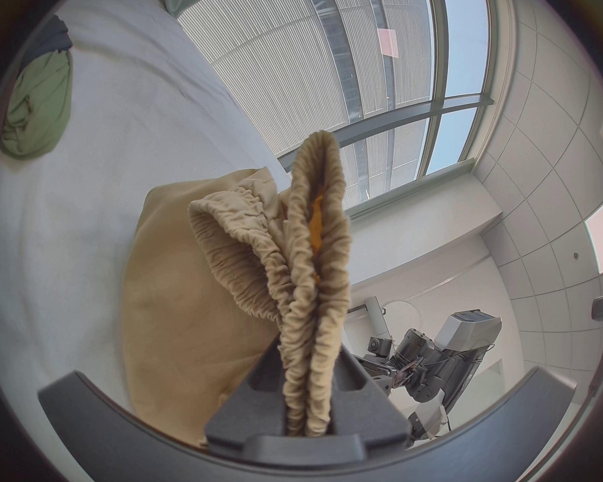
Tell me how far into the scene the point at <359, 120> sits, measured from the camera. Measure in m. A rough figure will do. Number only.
1.2
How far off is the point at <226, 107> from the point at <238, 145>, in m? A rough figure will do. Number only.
0.2
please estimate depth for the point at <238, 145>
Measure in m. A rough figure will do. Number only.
0.5
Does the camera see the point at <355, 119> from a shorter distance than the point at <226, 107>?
no
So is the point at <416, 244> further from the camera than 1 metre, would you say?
yes
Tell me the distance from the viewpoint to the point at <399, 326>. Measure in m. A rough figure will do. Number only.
2.1
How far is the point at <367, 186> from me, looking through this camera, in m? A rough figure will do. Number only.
1.9
